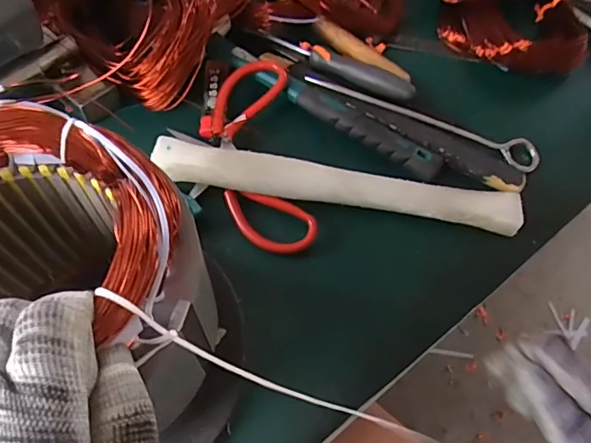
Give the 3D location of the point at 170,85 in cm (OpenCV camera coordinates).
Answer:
(-10.7, -11.7, 41.9)

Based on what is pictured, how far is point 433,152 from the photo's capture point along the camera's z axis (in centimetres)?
42.0

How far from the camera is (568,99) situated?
1.645 feet

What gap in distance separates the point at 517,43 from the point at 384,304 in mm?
287

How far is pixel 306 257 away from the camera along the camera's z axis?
388 millimetres

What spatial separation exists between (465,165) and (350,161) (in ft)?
0.33

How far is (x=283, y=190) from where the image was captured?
0.39 m

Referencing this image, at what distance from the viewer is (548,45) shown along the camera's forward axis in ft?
1.57

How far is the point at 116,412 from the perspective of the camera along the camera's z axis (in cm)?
16.6

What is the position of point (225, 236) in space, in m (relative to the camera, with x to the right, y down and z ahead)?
(-0.055, 0.012, 0.382)

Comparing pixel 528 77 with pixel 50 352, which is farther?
pixel 528 77

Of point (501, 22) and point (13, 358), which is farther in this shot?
point (501, 22)

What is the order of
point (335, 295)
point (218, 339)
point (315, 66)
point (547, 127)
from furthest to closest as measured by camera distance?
1. point (547, 127)
2. point (315, 66)
3. point (335, 295)
4. point (218, 339)

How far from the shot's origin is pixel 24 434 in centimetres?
14.3

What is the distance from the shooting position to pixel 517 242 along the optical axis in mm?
399

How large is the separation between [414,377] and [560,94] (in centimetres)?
71.8

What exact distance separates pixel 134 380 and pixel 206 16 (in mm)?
318

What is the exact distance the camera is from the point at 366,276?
38.5cm

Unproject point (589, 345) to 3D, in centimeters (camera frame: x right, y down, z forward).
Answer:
(70.7, 29.8, 113.7)

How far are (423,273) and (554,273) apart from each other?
2.960 feet

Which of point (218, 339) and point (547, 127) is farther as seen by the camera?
point (547, 127)

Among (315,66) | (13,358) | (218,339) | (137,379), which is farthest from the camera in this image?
(315,66)

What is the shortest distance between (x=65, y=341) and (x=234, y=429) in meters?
0.20
